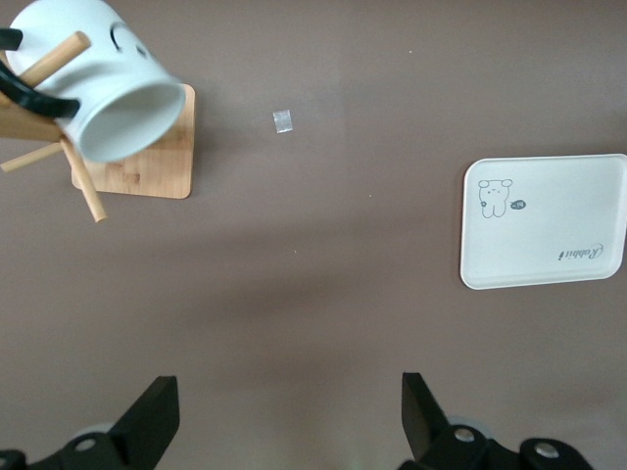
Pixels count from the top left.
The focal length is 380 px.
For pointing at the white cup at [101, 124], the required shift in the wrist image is up.
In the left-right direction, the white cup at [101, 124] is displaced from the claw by 6.2 inches left.
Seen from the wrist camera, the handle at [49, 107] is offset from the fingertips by 6.1 inches left.
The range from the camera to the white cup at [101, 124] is 11.5 inches.
